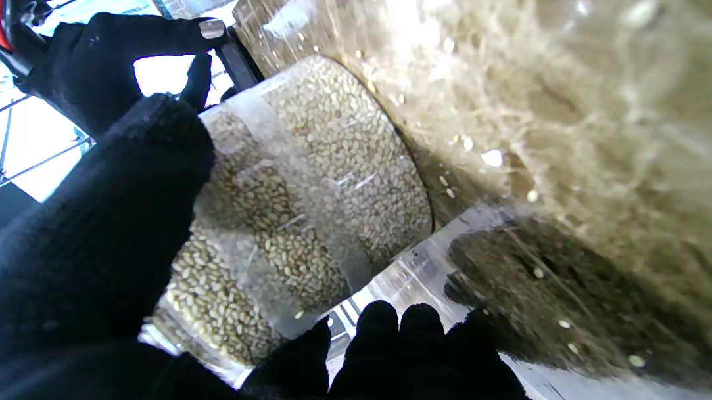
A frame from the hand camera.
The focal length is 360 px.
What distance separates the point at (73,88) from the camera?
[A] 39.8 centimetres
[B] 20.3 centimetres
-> [B]
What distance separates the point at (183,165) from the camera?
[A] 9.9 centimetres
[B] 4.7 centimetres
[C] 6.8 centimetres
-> [C]
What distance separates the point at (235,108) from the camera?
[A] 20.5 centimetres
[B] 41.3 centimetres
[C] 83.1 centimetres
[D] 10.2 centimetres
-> [D]
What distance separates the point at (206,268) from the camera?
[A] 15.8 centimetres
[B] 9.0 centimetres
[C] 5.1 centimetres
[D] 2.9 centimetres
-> [B]
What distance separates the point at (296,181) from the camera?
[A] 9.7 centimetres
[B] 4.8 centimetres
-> [A]
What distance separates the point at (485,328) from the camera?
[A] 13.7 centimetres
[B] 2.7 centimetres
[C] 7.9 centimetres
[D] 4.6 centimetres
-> [A]
